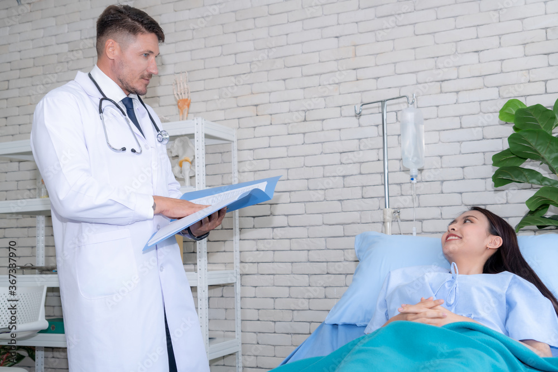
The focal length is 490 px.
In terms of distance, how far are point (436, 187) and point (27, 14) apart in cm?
318

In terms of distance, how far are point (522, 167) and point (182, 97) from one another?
6.72 ft

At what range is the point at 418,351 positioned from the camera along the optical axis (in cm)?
117

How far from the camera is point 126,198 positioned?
149cm

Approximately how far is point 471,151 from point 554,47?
67cm

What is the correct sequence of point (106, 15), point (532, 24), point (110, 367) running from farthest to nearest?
1. point (532, 24)
2. point (106, 15)
3. point (110, 367)

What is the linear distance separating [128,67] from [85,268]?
2.36ft

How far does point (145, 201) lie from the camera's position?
1.51 metres

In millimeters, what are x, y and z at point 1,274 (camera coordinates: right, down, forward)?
(-1936, 620, 3455)

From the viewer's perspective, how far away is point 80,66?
3.54 metres

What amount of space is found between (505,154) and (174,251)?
5.42ft

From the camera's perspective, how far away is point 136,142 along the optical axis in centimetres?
171

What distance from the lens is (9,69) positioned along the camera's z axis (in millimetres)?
3699

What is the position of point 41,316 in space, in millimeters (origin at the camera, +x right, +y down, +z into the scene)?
(-1284, 706, 2674)

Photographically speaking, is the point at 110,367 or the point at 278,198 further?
the point at 278,198

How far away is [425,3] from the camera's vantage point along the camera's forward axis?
110 inches

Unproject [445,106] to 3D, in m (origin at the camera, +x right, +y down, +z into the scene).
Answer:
(0.92, -0.44, 2.74)

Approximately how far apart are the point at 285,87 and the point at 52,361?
2448 mm

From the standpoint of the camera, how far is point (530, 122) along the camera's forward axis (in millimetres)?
2271

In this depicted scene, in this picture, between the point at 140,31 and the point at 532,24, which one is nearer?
the point at 140,31

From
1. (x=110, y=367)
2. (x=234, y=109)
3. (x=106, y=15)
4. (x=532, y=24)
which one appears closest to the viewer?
(x=110, y=367)

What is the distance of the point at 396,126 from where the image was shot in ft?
9.31

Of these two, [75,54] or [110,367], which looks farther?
[75,54]
